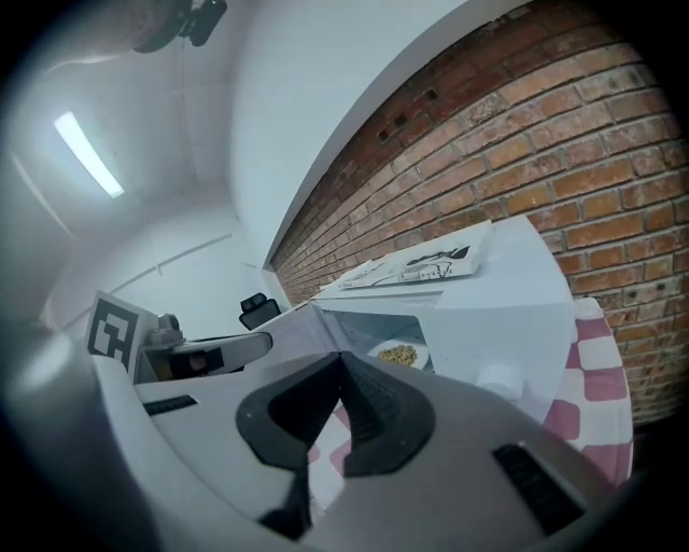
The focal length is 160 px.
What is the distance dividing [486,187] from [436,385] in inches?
18.29

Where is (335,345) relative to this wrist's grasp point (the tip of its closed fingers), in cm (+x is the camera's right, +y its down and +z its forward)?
(-1.9, 15.1, 30.8)

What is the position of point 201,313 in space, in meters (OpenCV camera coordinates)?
(-2.047, 0.620, 1.842)

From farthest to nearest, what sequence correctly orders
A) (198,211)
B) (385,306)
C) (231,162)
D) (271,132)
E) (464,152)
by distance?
(198,211)
(231,162)
(271,132)
(464,152)
(385,306)

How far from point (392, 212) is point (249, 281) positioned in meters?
2.403

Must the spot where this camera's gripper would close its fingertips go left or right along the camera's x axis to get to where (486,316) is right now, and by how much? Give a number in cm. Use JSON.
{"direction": "right", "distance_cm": 9.8}

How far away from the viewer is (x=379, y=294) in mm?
205

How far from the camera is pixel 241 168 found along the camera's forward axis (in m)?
1.258

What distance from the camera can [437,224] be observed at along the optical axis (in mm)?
439

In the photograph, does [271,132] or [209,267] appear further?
[209,267]

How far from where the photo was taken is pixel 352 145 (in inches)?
20.75

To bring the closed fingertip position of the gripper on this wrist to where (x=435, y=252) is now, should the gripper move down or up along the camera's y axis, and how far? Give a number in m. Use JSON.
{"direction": "up", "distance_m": 0.076}

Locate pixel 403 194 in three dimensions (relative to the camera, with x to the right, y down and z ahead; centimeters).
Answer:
(18.7, -24.3, 48.2)

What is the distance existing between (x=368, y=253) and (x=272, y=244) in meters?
0.990

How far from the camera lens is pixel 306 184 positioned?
671 millimetres

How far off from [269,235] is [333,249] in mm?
707

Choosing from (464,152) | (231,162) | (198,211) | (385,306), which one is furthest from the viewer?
(198,211)

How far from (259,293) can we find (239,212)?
126.0 centimetres

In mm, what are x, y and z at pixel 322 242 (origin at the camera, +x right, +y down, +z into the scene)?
(-138, -169, 975)

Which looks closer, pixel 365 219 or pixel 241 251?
pixel 365 219

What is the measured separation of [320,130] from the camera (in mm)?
434

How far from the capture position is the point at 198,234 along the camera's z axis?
1920mm

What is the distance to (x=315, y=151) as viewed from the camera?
49.2 centimetres

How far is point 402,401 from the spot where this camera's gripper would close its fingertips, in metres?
0.064

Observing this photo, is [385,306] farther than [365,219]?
No

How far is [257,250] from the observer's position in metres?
1.959

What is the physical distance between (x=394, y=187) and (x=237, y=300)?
2.523 m
